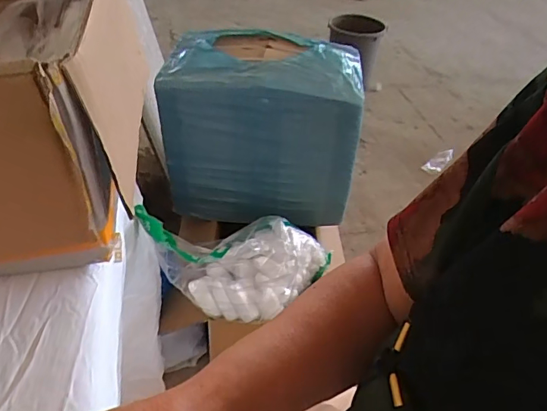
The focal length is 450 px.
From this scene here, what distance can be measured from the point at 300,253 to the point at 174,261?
264 mm

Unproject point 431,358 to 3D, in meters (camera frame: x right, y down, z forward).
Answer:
(0.084, 0.081, 0.241)

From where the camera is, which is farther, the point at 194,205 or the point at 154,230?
the point at 194,205

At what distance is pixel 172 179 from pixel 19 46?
53.0 cm

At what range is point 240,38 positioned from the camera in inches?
41.24

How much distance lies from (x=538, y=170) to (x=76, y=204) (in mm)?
351

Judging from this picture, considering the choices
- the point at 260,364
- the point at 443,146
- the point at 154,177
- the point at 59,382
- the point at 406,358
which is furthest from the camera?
the point at 443,146

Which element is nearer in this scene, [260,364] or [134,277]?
[260,364]

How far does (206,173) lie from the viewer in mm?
1006

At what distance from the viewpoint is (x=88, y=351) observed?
41.7 cm

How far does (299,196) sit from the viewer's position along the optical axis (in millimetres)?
1049

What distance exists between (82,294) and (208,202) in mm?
619

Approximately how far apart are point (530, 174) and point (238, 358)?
0.661ft

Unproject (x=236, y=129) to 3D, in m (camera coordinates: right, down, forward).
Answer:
(-0.078, -0.158, 0.945)

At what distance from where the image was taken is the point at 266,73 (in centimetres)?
89.1

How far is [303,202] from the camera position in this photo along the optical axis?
3.475 feet

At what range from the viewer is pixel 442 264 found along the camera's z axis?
273 millimetres

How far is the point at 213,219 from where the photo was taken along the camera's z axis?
111.1cm

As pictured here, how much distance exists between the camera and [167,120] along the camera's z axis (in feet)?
3.072

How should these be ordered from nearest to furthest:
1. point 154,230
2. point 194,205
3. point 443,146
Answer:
point 154,230 → point 194,205 → point 443,146

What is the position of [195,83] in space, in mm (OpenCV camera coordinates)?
(-153, -238, 887)

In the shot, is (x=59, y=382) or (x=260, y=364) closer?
(x=260, y=364)

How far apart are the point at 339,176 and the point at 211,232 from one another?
1.067 feet
